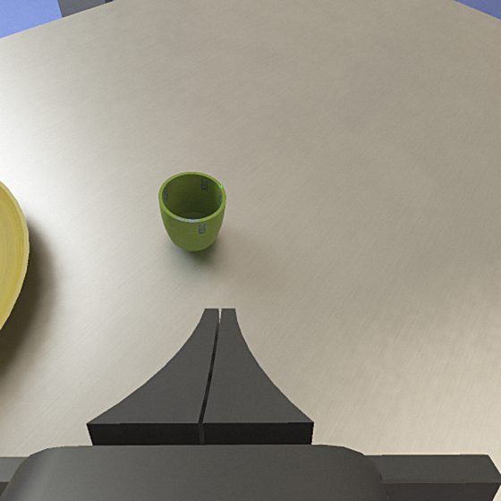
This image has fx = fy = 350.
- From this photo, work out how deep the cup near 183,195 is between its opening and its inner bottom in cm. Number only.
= 4.2
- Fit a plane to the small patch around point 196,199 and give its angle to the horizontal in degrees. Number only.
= 83
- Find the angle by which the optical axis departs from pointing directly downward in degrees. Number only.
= 34
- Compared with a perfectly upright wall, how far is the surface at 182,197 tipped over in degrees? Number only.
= 6
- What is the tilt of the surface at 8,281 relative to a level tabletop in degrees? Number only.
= 24
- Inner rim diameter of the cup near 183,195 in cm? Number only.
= 4.6
